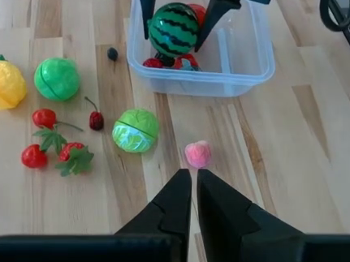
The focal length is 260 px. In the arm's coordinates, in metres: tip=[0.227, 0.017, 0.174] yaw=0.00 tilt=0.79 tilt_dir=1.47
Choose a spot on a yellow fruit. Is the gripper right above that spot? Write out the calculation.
Yellow fruit: pixel (2, 84)
Going straight down, the gripper lands at: (167, 230)
Gap right in the image ≈ -0.189 m
Gap up in the image ≈ 0.147 m
Image right, in the arm's axes = (cos(yaw), sin(yaw)) = (cos(0.00), sin(0.00)) = (1.000, 0.000)
Image up, in the arm's axes = (-sin(yaw), cos(yaw)) = (0.000, 1.000)
Move = gap right * image right + gap up * image up = -0.189 * (1.000, 0.000) + 0.147 * (0.000, 1.000) = (-0.189, 0.147) m
Target = tip + move = (0.227, 0.017) + (-0.189, 0.147) = (0.038, 0.164) m
Distance to move = sqrt((-0.189)^2 + 0.147^2) = 0.239 m
Lined up (within 0.02 m)? 0.239 >= 0.02, so no
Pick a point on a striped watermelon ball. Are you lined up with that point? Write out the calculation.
Striped watermelon ball: pixel (174, 31)
Going straight down, the gripper lands at: (167, 230)
Gap right in the image ≈ 0.000 m
Gap up in the image ≈ 0.207 m
Image right, in the arm's axes = (cos(yaw), sin(yaw)) = (cos(0.00), sin(0.00)) = (1.000, 0.000)
Image up, in the arm's axes = (-sin(yaw), cos(yaw)) = (0.000, 1.000)
Move = gap right * image right + gap up * image up = 0.000 * (1.000, 0.000) + 0.207 * (0.000, 1.000) = (0.000, 0.207) m
Target = tip + move = (0.227, 0.017) + (0.000, 0.207) = (0.227, 0.224) m
Distance to move = sqrt(0.000^2 + 0.207^2) = 0.207 m
Lined up (within 0.02 m)? 0.207 >= 0.02, so no
